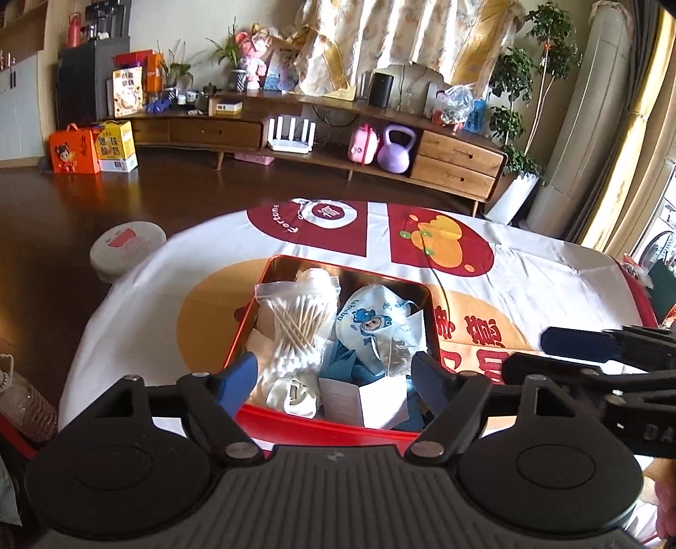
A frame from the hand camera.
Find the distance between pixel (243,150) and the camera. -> Somewhere near 63.6in.
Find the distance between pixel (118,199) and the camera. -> Somewhere near 54.1in.
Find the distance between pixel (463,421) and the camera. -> Somewhere near 2.7in.
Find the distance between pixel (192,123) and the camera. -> Somewhere near 59.1in.
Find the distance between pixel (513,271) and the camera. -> Somewhere near 20.7in.
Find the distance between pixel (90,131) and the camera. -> Somewhere near 52.9in.
